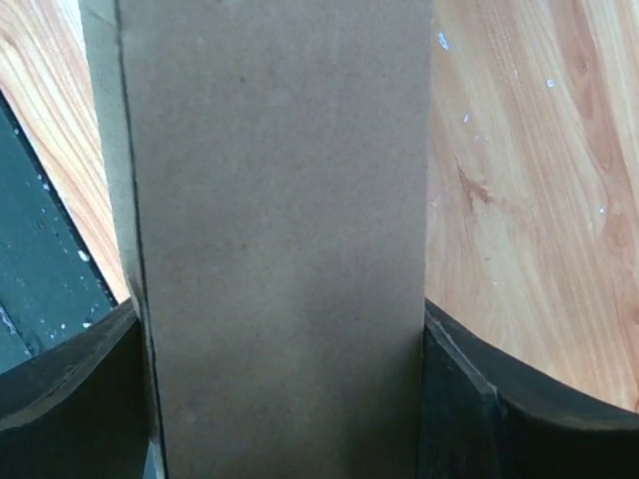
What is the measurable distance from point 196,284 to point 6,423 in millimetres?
39

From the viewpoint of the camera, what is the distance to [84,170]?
29.4cm

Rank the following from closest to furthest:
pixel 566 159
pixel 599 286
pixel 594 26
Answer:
1. pixel 594 26
2. pixel 566 159
3. pixel 599 286

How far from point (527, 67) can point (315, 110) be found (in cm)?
20.6

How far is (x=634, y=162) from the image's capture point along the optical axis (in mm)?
283

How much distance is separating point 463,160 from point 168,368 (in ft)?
0.725

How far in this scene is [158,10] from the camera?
83 millimetres

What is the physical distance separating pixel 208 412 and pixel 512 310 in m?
0.244

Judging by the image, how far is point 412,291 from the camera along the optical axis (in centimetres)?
11.5

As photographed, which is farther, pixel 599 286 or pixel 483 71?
pixel 599 286

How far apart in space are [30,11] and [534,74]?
0.243 meters

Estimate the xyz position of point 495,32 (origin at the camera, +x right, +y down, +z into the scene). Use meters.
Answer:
(0.080, -0.094, 0.265)

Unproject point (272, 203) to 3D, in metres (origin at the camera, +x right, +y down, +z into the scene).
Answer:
(-0.008, -0.006, 0.098)

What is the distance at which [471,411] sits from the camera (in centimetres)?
8.1

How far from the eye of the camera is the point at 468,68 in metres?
0.271

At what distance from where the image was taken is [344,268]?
107 millimetres

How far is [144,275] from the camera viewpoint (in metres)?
0.092

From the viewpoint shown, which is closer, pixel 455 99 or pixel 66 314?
pixel 455 99

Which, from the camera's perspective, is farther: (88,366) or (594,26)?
(594,26)

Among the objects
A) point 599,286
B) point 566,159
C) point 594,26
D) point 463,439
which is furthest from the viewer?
point 599,286

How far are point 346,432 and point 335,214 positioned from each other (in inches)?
1.75

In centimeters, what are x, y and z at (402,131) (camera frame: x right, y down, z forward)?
(1.5, -2.0, 10.6)

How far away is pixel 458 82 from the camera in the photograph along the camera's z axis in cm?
27.3
